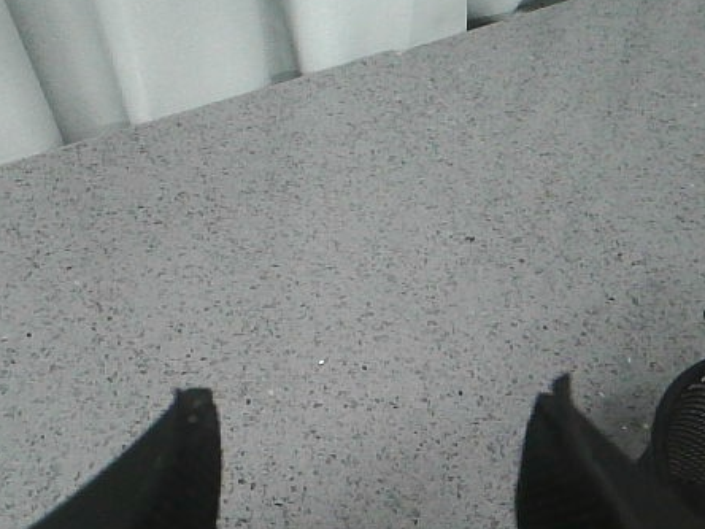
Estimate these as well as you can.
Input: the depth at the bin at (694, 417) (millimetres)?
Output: about 263 millimetres
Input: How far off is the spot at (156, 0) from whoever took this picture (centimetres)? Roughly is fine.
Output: about 41 centimetres
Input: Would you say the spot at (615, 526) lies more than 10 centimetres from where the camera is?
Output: no
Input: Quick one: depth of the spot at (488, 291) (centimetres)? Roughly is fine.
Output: about 40 centimetres
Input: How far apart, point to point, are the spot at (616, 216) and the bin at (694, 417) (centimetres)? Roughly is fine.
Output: about 19 centimetres
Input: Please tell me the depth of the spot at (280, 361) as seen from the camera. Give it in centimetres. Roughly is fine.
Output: about 37 centimetres
